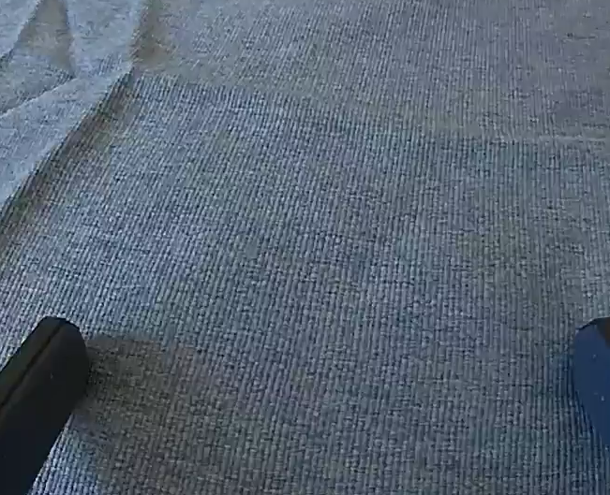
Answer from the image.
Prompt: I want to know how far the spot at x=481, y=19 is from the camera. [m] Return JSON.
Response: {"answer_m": 0.172}

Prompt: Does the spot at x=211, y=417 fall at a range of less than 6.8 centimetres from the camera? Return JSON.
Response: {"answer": false}

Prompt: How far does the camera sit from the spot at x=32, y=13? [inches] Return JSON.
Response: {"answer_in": 7.3}

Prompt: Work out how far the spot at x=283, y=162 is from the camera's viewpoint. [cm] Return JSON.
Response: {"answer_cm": 14.1}

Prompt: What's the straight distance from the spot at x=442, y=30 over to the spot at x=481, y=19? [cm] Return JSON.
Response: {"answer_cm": 1.6}

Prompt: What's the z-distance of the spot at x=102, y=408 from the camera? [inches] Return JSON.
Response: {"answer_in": 4.3}

